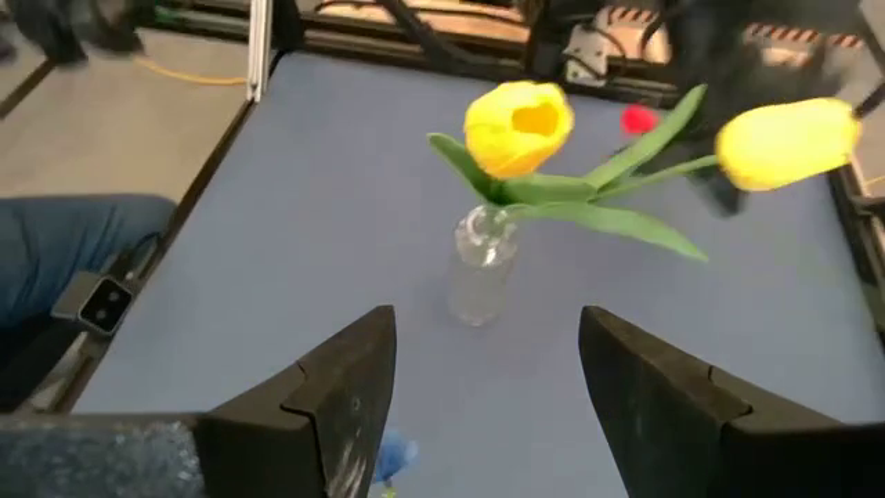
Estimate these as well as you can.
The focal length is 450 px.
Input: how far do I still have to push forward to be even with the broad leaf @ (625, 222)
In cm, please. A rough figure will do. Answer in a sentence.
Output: The axial distance from the jaws to the broad leaf @ (625, 222) is 14 centimeters.
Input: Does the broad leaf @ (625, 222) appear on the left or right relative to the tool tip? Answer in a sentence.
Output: Aligning the TCP with the broad leaf @ (625, 222) requires a shift to the right.
